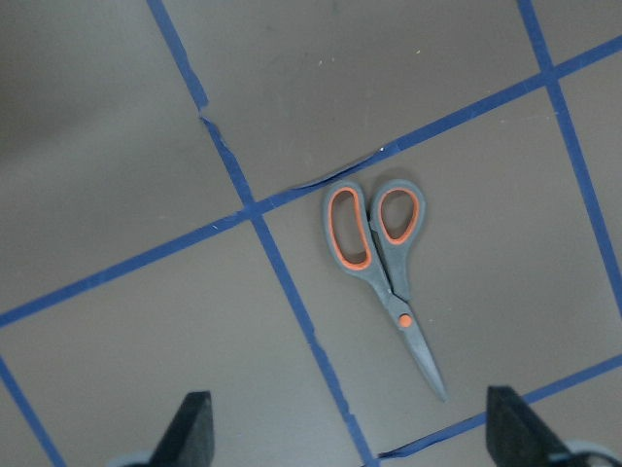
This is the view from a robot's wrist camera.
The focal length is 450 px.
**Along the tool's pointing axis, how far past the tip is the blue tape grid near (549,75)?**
0.188 metres or so.

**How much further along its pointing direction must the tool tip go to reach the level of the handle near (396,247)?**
0.184 metres along the approach axis.

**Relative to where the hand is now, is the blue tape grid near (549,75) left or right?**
Right, no doubt.

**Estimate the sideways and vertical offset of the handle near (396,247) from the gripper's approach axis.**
The sideways and vertical offset from the gripper's axis to the handle near (396,247) is 0.049 metres to the right and 0.029 metres up.

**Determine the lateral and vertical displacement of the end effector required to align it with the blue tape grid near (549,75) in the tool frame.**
The gripper should go 0.160 metres to the right and 0.156 metres up.

